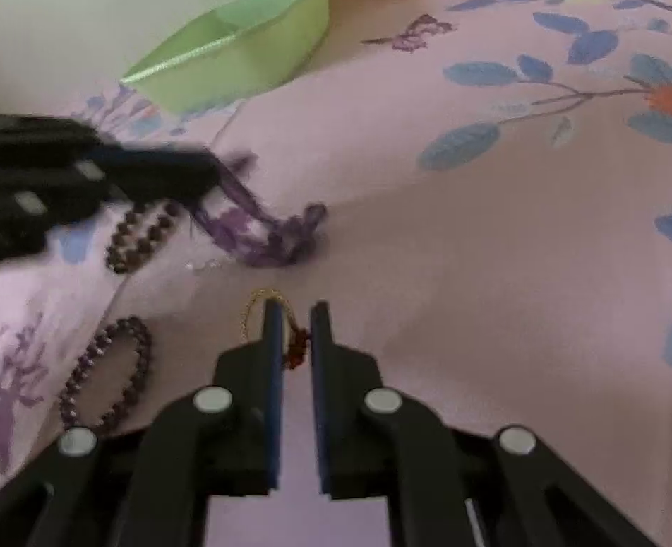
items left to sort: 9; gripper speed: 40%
What is the distance between the green box at <242, 49> and the pink cloth at <498, 263>, measured point to point? 23.2 centimeters
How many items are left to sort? There are 9 items left to sort.
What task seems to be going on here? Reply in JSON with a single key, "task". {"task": "picking up bracelets and other small accessories from a cloth with grippers"}
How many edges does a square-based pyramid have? A square-based pyramid has eight edges.
closest to cam between the green box at <242, 49> and pixel <454, 119>? pixel <454, 119>
So how far away from us is pixel <519, 323> in this picture? 12.7 centimeters
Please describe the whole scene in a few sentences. A pale pinkish cloth printed with blue leaves and purple flowers covers the surface. Dark beaded loops lie on the left, and a light green container sits at the back. One black gripper reaches in from the left near a purple accessory, while another in the foreground has its jaws at a thin gold-coloured loop with a reddish-brown part.
In this image, is the pink cloth at <498, 263> over 27 centimeters away from the camera? (yes/no) no
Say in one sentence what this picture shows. Two dark grippers are working over a pale pink floral cloth with beaded bracelets, a purple accessory and a light green container on it.
